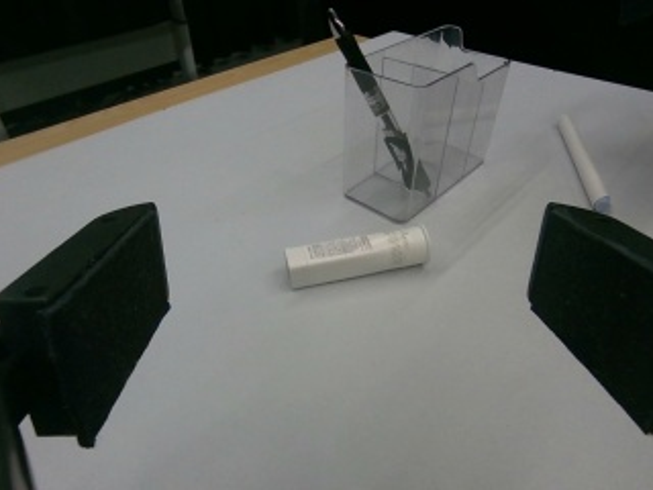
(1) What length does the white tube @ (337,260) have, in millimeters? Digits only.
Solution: 88
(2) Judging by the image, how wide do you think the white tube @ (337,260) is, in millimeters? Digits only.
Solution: 23
